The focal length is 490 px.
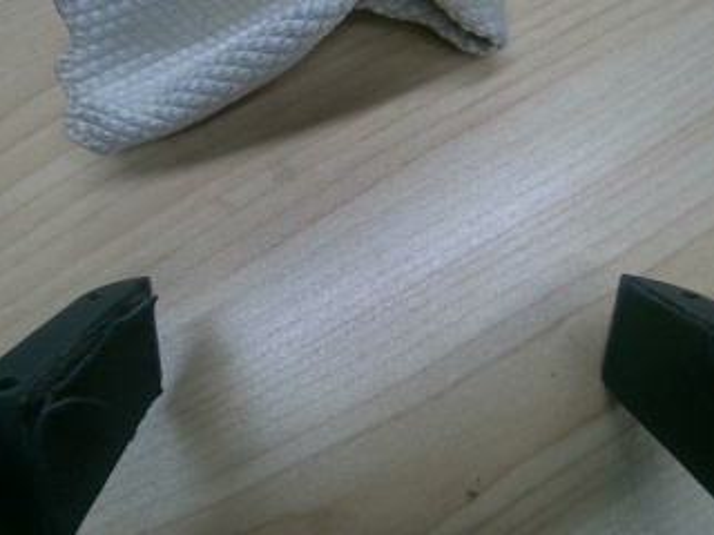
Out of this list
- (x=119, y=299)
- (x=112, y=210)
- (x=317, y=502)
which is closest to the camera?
(x=119, y=299)

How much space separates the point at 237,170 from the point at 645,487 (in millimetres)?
110

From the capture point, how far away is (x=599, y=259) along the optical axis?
0.109m

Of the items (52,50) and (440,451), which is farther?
(52,50)

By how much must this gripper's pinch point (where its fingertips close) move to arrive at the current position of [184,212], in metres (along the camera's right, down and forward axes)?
(-0.045, -0.021, 0.001)

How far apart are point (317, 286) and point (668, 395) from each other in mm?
67

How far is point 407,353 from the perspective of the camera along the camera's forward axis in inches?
4.08

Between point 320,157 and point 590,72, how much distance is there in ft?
0.234

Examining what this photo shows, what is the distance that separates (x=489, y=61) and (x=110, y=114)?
96mm

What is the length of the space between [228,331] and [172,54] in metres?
0.071

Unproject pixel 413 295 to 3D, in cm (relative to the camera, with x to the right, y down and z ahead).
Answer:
(1.2, 0.6, 10.8)

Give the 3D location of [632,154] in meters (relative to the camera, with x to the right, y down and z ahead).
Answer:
(0.065, -0.026, 0.117)

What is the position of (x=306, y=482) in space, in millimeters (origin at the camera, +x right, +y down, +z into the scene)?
(-10, 43, 96)

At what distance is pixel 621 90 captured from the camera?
12.3 cm

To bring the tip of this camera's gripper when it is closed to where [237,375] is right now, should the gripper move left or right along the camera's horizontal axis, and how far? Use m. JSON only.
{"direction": "left", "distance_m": 0.028}

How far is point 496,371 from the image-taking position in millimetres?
102

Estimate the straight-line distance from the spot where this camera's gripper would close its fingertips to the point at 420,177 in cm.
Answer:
3.2

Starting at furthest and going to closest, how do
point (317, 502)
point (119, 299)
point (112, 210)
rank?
1. point (112, 210)
2. point (317, 502)
3. point (119, 299)

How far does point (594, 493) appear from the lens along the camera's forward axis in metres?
0.095

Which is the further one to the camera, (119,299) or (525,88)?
(525,88)

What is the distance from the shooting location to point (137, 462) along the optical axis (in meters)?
0.097

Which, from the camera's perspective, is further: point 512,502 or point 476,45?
point 476,45

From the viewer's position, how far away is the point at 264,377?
103 millimetres

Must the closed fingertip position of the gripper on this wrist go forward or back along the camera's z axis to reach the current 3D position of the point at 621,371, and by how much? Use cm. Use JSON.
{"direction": "back", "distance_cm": 2.9}

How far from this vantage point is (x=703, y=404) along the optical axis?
70 millimetres

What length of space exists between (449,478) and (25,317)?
0.330 ft

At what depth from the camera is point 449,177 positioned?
117mm
